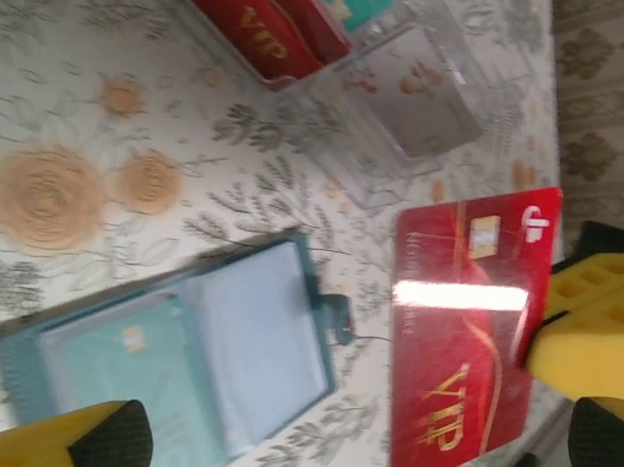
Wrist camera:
How far must the end effector move forward until its tips are level with the red VIP credit card near <475, 332>?
A) 38 millimeters
B) 21 millimeters

A) 38 millimeters

Sideways move to line up with the red VIP credit card near <475, 332>, please.
A) right 32 millimeters
B) left 32 millimeters

A) right 32 millimeters

Is the teal card near <137, 357> within a radius of 200 millimeters around the gripper fingertips?
A) Yes
B) No

A) Yes

